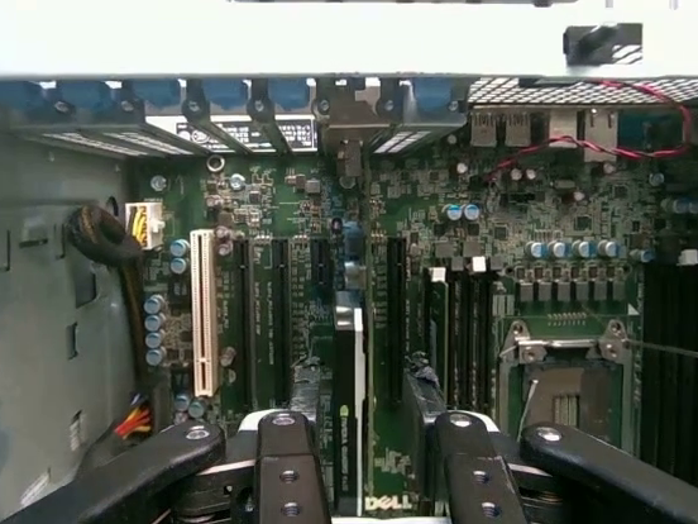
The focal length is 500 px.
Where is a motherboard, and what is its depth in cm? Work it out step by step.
Position in the image: (479, 261)
Endpoints: (147, 355), (644, 281)
Size in the image = √((644 − 147)² + (355 − 281)²) = 502 px
Physical size ≈ 27.4 cm
Distance = focal length × physical size ÷ size in the image = 500 × 27.4 ÷ 502 = 27.3 cm
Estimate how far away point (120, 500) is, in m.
0.079
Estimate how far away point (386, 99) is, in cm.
15.8
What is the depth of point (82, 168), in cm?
21.6
